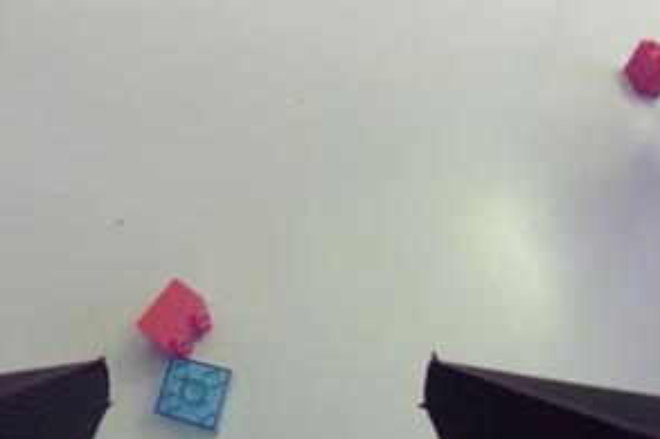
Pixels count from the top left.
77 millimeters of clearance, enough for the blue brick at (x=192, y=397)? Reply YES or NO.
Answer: YES
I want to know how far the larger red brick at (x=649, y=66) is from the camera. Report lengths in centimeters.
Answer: 32.3 centimeters
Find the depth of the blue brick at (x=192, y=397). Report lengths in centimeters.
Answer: 23.9 centimeters
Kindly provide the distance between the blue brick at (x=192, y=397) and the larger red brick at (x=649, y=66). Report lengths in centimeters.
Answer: 43.3 centimeters
